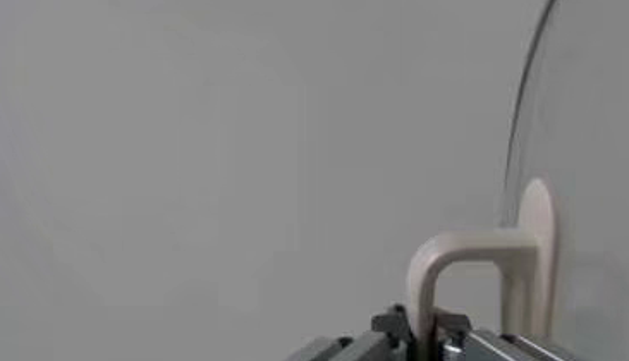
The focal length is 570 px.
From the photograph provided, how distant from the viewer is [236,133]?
0.57 m

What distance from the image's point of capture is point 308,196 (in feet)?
1.84

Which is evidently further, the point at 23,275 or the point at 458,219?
the point at 23,275

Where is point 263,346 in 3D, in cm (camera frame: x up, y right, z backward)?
(-16.9, -5.0, -58.4)

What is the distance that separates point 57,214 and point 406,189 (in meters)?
0.37

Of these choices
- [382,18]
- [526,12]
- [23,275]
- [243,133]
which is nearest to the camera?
[526,12]

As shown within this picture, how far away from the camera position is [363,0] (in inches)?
20.95

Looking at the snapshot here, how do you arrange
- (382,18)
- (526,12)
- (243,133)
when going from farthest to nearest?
1. (243,133)
2. (382,18)
3. (526,12)

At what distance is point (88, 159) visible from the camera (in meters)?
0.62

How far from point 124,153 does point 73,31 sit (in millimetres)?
134

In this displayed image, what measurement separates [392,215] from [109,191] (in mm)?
296

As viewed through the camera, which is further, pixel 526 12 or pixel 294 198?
pixel 294 198

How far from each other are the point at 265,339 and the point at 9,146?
0.34m

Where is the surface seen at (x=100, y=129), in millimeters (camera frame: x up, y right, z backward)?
(52, -216, -611)

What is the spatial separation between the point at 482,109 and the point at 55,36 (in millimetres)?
437

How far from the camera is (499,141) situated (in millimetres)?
507

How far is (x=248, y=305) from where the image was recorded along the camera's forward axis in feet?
1.92

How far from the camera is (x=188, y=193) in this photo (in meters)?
0.59

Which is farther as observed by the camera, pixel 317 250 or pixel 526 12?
pixel 317 250

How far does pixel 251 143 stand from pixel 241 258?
11.6 cm

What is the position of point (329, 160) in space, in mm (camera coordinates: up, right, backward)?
(19, 16, -552)

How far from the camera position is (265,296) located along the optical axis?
1.899 feet

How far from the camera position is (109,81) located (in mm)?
604
